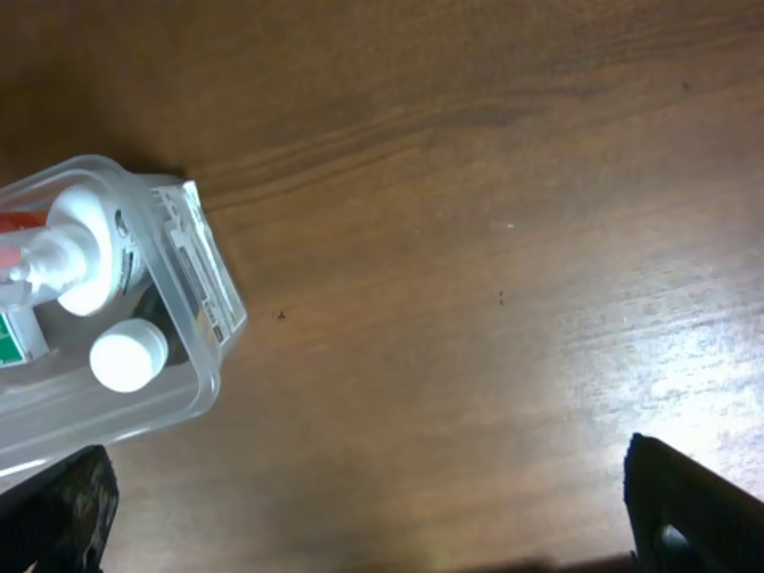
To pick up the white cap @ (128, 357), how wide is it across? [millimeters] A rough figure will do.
35 mm.

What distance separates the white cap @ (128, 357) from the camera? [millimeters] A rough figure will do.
232 mm.

